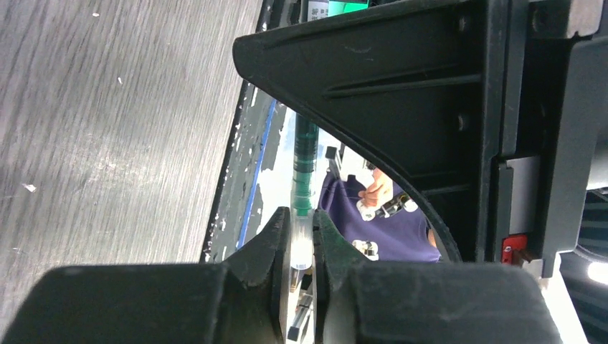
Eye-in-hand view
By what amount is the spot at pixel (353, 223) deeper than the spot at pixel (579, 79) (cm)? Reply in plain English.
That's about 106.5 cm.

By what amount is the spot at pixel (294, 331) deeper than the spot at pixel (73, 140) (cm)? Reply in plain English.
That's about 59.2 cm.

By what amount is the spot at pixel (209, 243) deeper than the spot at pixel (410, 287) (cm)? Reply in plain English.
That's about 19.5 cm.

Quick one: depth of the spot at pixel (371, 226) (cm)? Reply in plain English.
113.4 cm from the camera.

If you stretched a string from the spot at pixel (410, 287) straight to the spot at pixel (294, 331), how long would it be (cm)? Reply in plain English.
That's roughly 75.0 cm.

